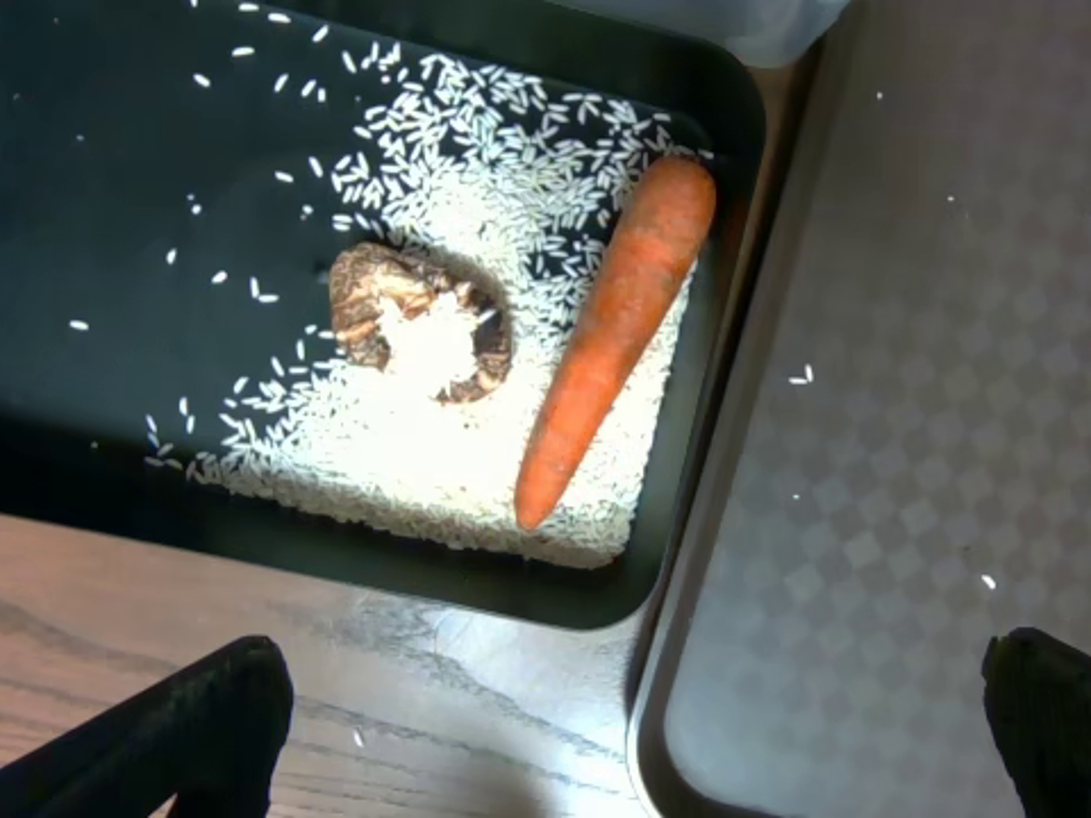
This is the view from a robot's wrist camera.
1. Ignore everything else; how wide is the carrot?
2.2 cm
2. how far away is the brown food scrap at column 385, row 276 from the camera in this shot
23.4 cm
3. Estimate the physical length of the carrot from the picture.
13.2 cm
